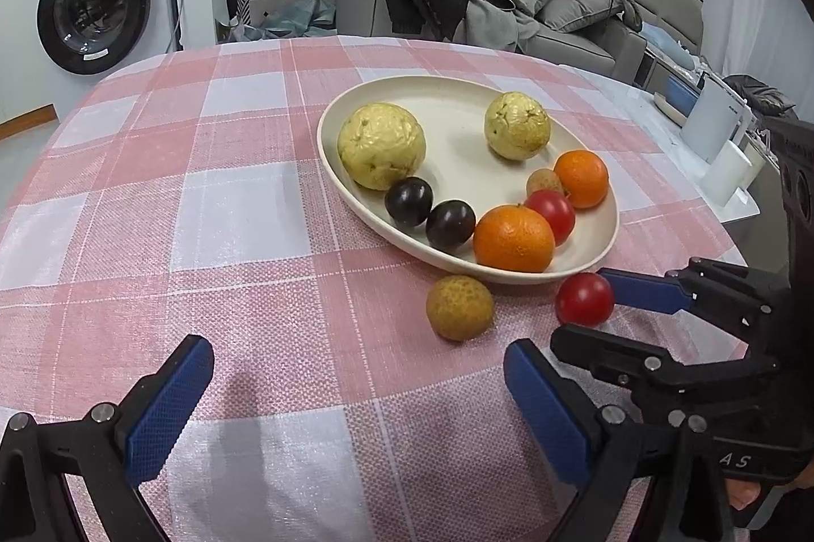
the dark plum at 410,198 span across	2cm
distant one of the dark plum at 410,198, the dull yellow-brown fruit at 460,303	the dark plum
